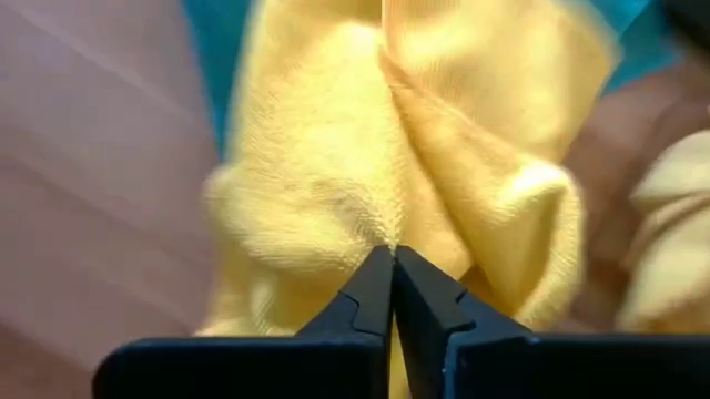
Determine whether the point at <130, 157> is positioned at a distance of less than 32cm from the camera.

yes

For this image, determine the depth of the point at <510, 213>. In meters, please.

0.139m

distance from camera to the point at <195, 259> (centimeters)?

18.6cm

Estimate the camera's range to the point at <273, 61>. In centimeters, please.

14.8cm

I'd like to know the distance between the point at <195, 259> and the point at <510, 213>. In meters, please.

0.154m

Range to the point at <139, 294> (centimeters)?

18.5cm

